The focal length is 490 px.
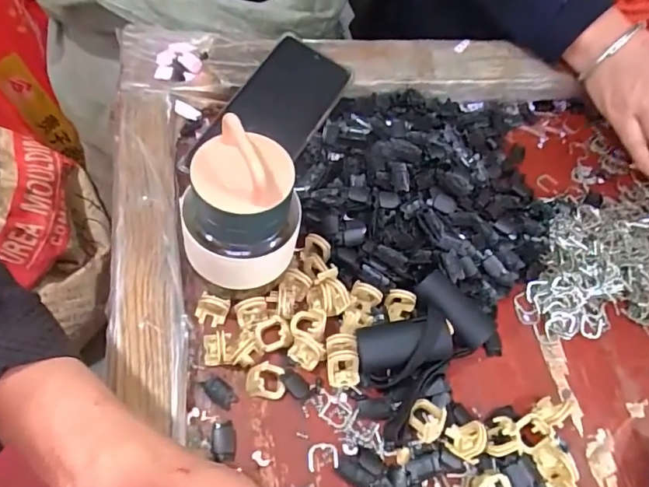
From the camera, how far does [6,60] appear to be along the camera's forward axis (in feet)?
2.47

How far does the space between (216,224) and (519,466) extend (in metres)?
0.25

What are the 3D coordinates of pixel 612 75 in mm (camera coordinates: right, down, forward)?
(263, -154, 450)

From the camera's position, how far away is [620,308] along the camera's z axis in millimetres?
399

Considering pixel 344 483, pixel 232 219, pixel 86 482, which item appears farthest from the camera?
pixel 344 483

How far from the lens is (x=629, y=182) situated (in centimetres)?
47.8

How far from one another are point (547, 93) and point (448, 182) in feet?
0.60

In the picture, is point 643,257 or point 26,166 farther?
point 26,166

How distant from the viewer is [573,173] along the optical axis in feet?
1.56

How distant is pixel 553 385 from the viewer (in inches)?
14.37

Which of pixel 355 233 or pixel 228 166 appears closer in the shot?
pixel 228 166

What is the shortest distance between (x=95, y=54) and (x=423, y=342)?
569 millimetres

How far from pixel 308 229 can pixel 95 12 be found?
1.207 ft

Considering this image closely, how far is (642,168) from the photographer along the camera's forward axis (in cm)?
45.9

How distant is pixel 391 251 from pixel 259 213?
0.423ft

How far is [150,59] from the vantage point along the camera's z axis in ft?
1.46

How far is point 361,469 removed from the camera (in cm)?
30.7

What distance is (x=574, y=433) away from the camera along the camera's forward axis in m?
0.34

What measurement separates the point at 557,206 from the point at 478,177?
0.275 feet

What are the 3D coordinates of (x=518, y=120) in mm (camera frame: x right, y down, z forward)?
(198, -125, 499)

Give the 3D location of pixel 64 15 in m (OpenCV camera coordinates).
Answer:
(-0.304, -0.266, 0.561)

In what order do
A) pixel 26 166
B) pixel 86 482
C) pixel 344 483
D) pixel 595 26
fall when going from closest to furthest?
pixel 86 482
pixel 344 483
pixel 595 26
pixel 26 166

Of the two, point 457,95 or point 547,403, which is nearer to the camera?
point 547,403
